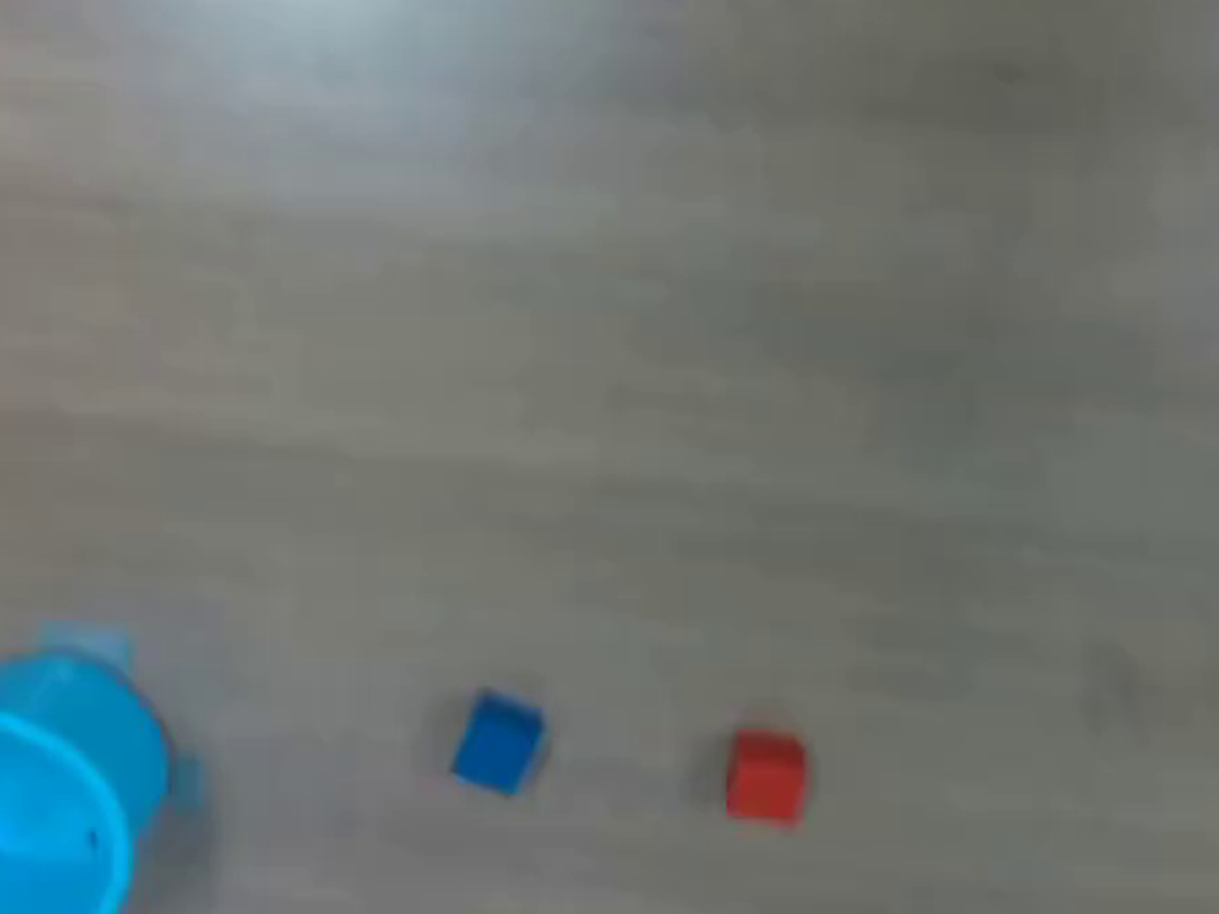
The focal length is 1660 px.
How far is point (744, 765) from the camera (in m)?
0.604
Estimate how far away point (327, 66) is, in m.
0.549
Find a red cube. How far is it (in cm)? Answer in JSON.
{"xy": [771, 765], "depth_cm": 60.4}
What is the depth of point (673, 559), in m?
0.601
